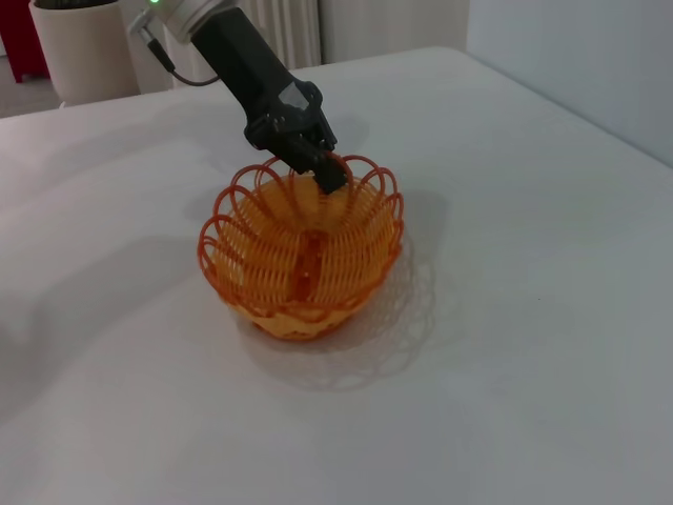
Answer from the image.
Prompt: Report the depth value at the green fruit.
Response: The camera can't see the green fruit from here.

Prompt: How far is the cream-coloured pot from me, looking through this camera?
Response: around 1694 mm

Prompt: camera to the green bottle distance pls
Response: This photo doesn't show any green bottle.

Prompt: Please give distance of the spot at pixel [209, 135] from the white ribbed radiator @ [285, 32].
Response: around 1058 mm

